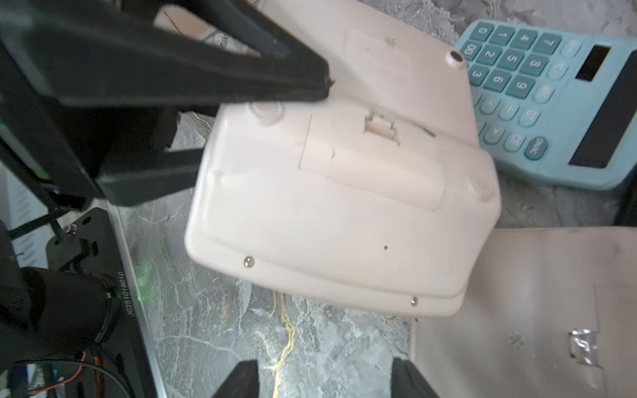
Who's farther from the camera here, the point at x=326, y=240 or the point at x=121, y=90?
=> point at x=326, y=240
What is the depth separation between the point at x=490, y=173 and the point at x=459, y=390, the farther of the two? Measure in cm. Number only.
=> 6.7
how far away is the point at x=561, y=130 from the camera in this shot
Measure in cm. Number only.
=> 19.7
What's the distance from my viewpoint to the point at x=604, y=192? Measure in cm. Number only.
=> 19.7
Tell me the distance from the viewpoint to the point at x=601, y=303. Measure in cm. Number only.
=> 14.1
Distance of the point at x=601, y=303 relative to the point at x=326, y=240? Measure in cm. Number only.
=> 14.9
